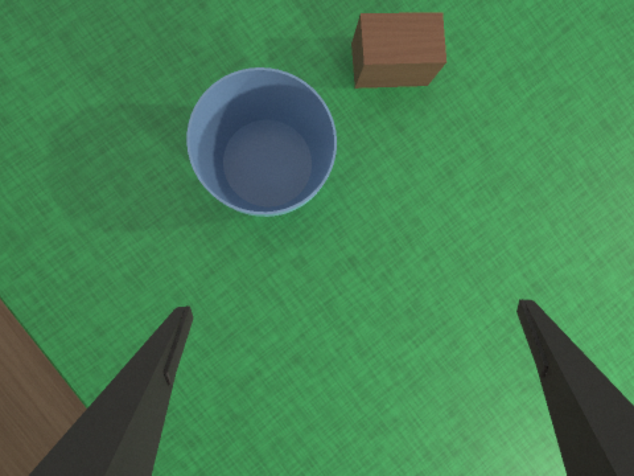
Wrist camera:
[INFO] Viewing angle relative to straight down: 4°
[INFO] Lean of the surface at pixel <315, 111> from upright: 4°
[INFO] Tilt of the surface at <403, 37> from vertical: 90°
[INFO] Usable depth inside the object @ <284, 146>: 6.1 cm
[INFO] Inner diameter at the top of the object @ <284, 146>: 7.0 cm
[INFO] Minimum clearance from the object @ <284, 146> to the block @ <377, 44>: 3.8 cm
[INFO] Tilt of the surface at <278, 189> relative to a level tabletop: 0°
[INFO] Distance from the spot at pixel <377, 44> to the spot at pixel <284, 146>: 8.1 cm
